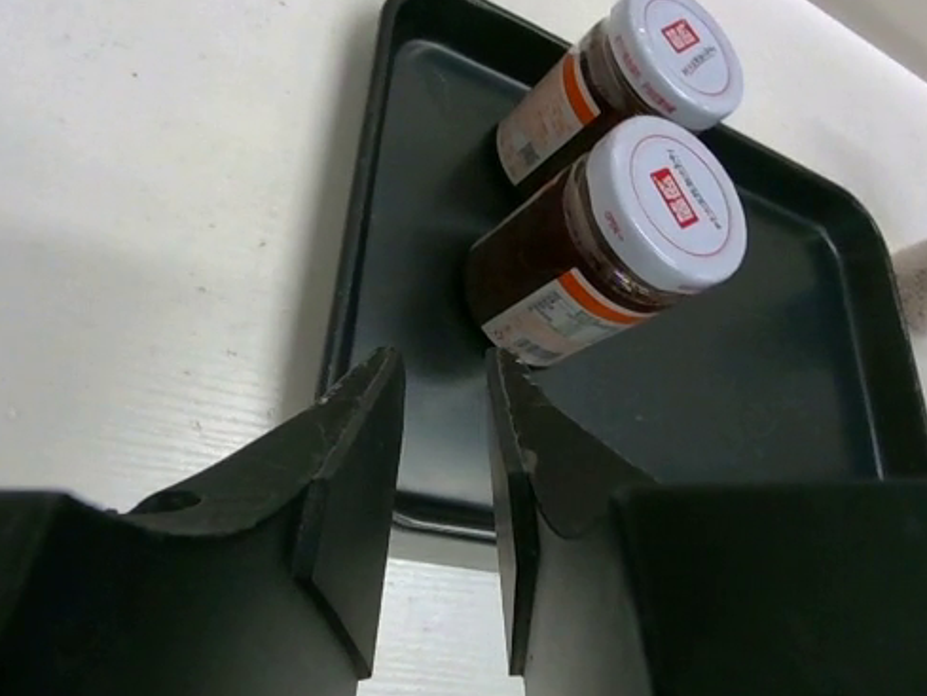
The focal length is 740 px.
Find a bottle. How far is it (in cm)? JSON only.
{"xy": [637, 228], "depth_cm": 22.3}
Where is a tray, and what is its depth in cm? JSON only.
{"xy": [776, 376], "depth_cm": 38.6}
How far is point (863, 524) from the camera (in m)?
0.032
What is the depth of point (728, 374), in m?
0.367
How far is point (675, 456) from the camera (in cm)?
32.8
